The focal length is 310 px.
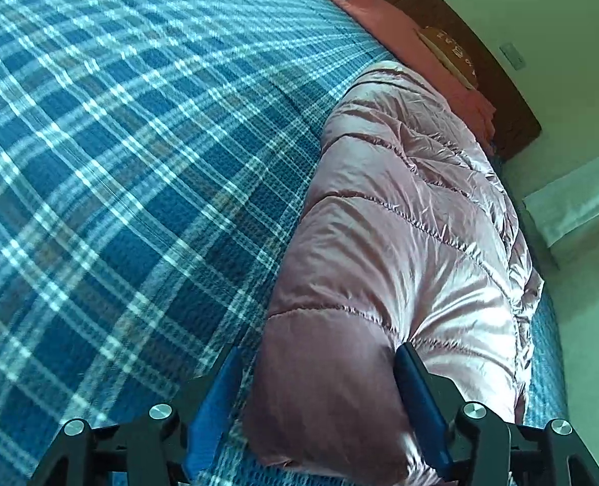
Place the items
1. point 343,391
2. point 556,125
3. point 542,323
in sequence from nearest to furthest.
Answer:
point 343,391 < point 542,323 < point 556,125

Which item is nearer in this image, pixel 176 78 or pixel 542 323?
pixel 176 78

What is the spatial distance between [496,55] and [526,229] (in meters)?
1.018

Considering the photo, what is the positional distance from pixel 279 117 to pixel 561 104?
2.016 meters

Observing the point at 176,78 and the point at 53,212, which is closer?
the point at 53,212

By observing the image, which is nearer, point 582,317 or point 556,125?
point 582,317

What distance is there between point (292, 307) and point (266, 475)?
0.082m

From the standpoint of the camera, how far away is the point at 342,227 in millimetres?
139

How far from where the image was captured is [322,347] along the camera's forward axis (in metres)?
0.105

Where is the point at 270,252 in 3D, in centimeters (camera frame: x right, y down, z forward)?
(-1.6, 0.6, 17.9)

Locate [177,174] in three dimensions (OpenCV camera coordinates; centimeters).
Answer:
(-6.7, -3.9, 16.3)

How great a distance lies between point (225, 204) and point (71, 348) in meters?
0.111

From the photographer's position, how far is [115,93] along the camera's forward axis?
15.6cm

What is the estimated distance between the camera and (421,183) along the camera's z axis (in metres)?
0.183

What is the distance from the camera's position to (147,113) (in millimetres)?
167

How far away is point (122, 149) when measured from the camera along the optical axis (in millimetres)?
146

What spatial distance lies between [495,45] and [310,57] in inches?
62.56

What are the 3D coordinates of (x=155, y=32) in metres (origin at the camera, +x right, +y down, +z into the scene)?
(-0.125, -0.183, 0.204)

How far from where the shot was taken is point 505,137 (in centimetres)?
145.5

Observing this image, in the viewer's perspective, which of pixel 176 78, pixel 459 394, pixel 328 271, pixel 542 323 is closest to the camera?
pixel 459 394

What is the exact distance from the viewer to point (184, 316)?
0.426ft

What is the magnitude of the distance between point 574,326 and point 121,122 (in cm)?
115.6

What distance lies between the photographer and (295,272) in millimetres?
128
